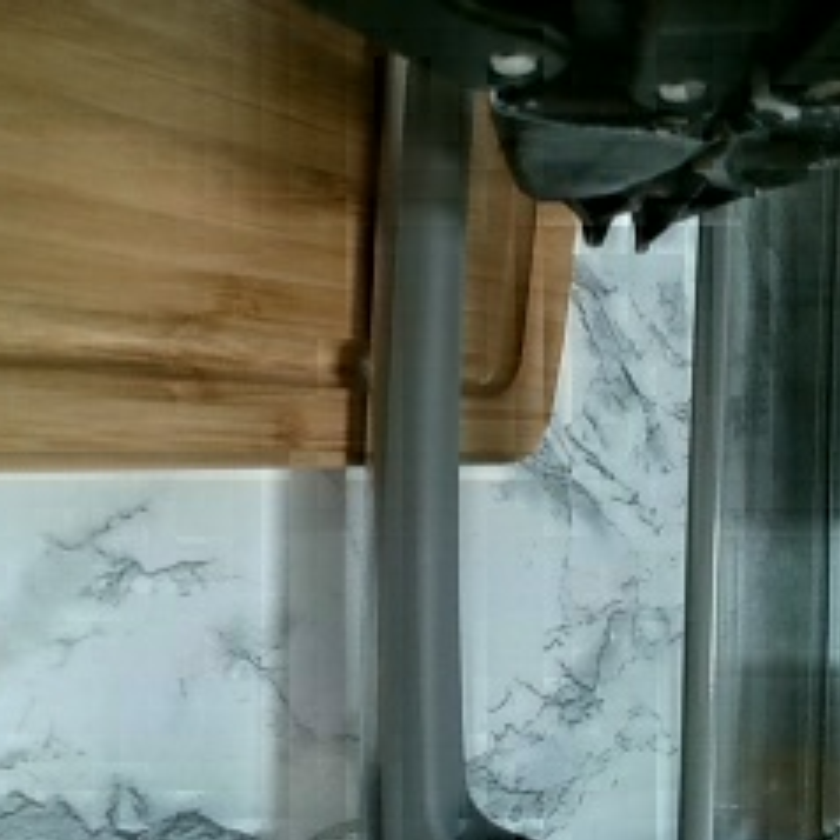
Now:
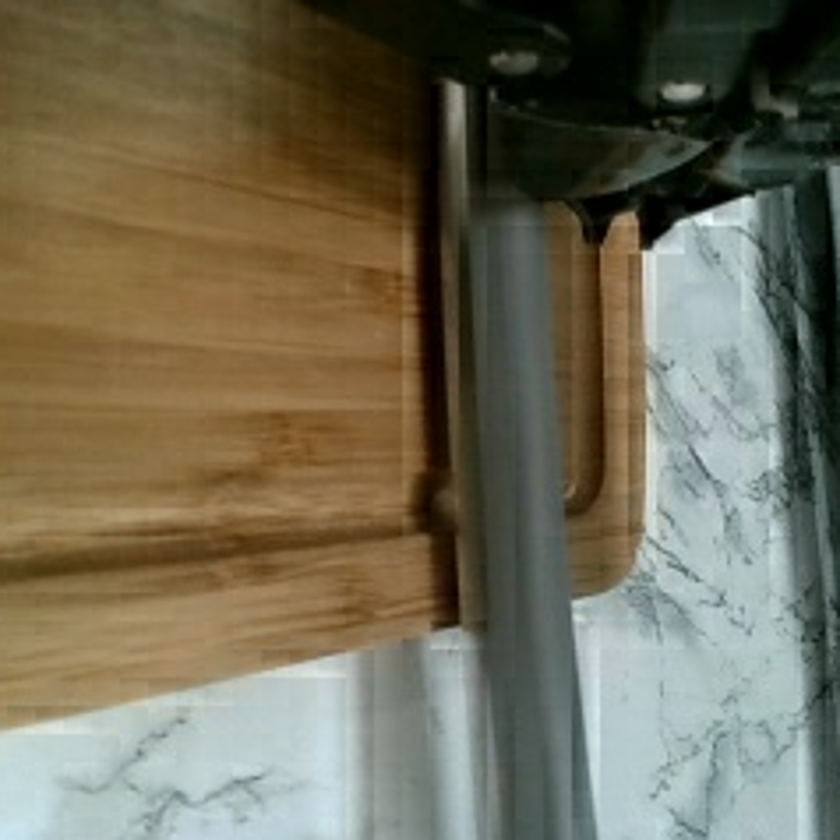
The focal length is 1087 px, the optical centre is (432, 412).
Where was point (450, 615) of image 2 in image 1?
[358, 455]
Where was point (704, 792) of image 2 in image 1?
[595, 656]
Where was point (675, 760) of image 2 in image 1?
[571, 624]
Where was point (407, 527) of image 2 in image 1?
[333, 382]
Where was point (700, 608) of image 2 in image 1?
[612, 503]
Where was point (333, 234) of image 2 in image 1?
[294, 140]
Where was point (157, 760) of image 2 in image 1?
[121, 535]
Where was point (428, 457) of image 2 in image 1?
[355, 328]
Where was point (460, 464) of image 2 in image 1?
[379, 335]
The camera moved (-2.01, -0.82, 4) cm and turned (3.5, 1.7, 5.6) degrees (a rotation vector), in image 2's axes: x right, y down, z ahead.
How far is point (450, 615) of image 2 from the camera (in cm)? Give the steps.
In image 1: (358, 455)
Lens distortion: small
Corrected for the turn = (358, 455) rotated by (-3.5, -1.7, -5.6) degrees = (333, 530)
Parallax in x = 333 − 450 = -117 px
Pixels from centre = 333 − 432 = -99 px
Depth = (focal length × move right − pixels from centre × move ahead) / parallax = (1087 × (-2.01) − (-99) × 4) / (-117) = (-2184.87 − (-396)) / (-117) = -1788.87 / (-117) = 15.3 cm
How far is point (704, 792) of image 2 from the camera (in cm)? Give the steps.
In image 1: (595, 656)
Lens distortion: small
Corrected for the turn = (595, 656) rotated by (-3.5, -1.7, -5.6) degrees = (591, 710)
Parallax in x = 591 − 704 = -113 px
Pixels from centre = 591 − 432 = 159 px
Depth = (focal length × move right − pixels from centre × move ahead) / parallax = (1087 × (-2.01) − 159 × 4) / (-113) = (-2184.87 − 636) / (-113) = -2820.87 / (-113) = 25.0 cm
